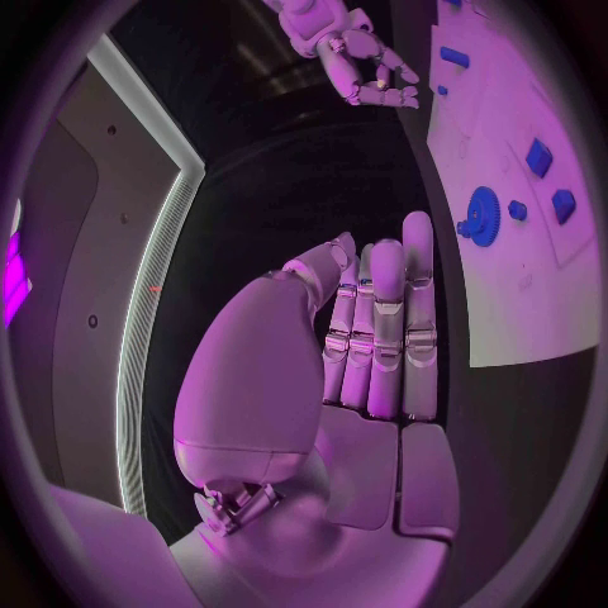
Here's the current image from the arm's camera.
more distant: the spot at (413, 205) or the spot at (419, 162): the spot at (413, 205)
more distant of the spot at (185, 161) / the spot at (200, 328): the spot at (185, 161)
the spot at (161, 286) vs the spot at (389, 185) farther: the spot at (161, 286)
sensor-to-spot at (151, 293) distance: 39.8 inches
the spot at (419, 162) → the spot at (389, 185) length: 13.1 inches
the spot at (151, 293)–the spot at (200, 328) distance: 27.6 inches
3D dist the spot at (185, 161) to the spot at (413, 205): 69.3 inches
